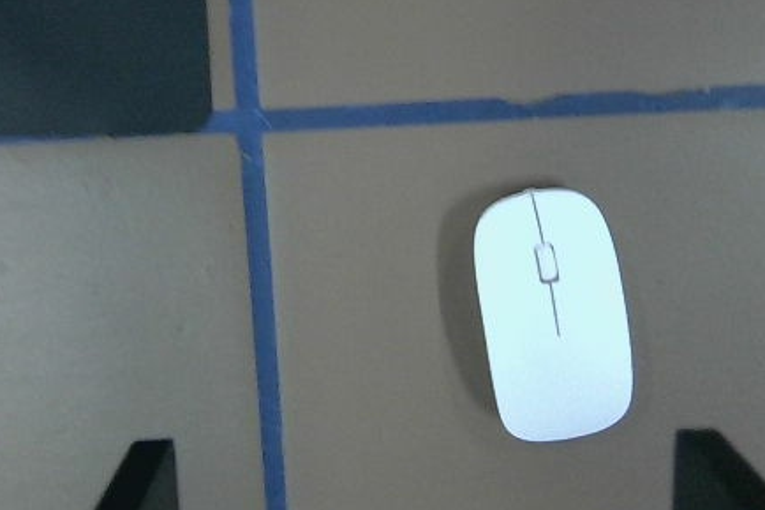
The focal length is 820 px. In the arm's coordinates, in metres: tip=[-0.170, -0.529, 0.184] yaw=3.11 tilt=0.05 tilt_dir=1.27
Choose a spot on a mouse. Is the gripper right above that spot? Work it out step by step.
Mouse: pixel (545, 260)
Where the gripper would land: (395, 224)
Error right in the image ~ 0.058 m
Error up in the image ~ -0.010 m
Image right, in the arm's axes = (cos(yaw), sin(yaw)) = (cos(3.11), sin(3.11)) = (-1.000, 0.032)
Image up, in the arm's axes = (-sin(yaw), cos(yaw)) = (-0.032, -1.000)
Move = error right * image right + error up * image up = 0.058 * (-1.000, 0.032) + (-0.010) * (-0.032, -1.000) = (-0.058, 0.012) m
New position = tip + move = (-0.170, -0.529) + (-0.058, 0.012) = (-0.228, -0.517) m
Length of the move = sqrt((-0.058)**2 + 0.012**2) = 0.059 m
Lined up (within 0.02 m)? 0.059 >= 0.02, so no
